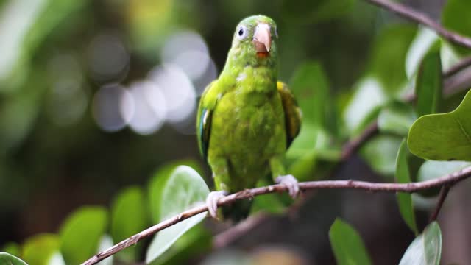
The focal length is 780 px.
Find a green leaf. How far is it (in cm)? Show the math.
Location: (405, 179)
Endpoints: (402, 140), (416, 234)
Span in the image = √((416 − 402)² + (234 − 140)²) = 95 px
True span ≈ 7.0 cm
Depth = focal length × true span ÷ span in the image = 780 × 7.0 ÷ 95 = 57.5 cm
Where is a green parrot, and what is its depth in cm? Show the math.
Location: (248, 117)
Endpoints: (238, 218), (258, 15)
Span in the image = √((258 − 238)² + (218 − 15)²) = 204 px
True span ≈ 17.2 cm
Depth = focal length × true span ÷ span in the image = 780 × 17.2 ÷ 204 = 65.8 cm
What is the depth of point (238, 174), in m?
0.68
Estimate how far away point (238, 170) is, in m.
0.68
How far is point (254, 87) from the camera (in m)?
0.64
